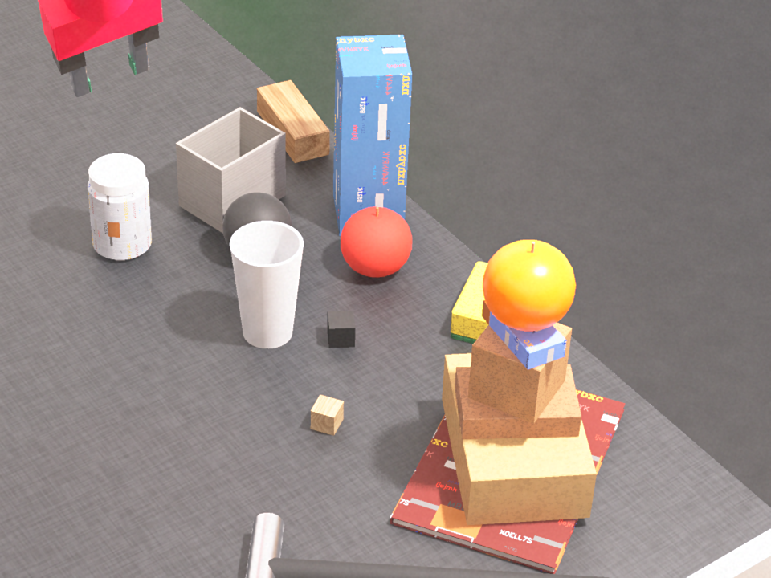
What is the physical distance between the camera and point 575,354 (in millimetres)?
1799

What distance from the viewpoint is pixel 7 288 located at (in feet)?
6.059

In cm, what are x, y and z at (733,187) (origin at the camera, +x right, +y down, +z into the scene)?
(67.4, -19.7, 355.9)

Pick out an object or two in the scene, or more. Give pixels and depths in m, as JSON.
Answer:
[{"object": "jar", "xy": [119, 207], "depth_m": 1.835}, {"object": "box", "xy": [371, 124], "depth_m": 1.841}]

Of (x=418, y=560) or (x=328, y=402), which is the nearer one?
(x=418, y=560)

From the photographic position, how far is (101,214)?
6.054 ft

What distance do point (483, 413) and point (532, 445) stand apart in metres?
0.053

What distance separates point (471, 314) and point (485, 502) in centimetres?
25.2

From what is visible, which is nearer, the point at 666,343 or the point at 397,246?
the point at 397,246

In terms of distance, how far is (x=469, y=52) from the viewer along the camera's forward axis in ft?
12.778

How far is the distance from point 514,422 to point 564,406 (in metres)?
0.048

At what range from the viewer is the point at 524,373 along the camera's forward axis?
1.562 m

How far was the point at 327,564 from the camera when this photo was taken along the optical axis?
1548mm

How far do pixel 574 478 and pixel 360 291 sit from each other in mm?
372

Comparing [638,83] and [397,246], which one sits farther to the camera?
[638,83]

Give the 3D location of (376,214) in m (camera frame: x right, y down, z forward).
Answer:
(-0.009, -0.075, 1.846)

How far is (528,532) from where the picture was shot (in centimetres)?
160.5

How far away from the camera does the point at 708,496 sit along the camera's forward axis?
65.29 inches
